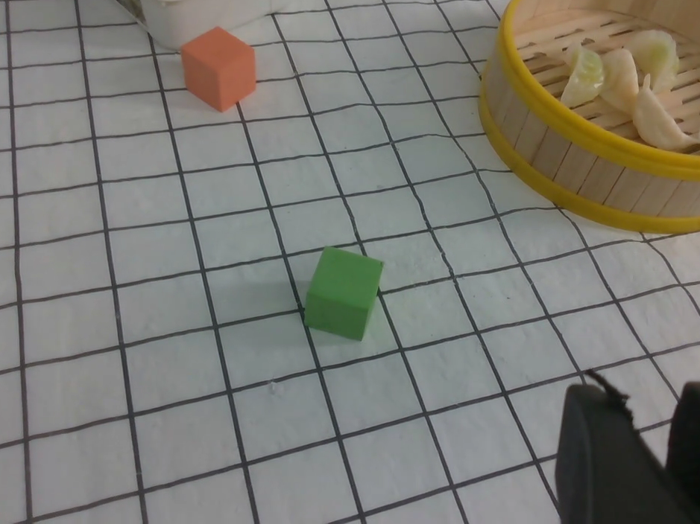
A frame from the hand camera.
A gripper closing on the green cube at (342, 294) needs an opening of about 3.5 cm.
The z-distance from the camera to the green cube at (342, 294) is 35.3 cm.
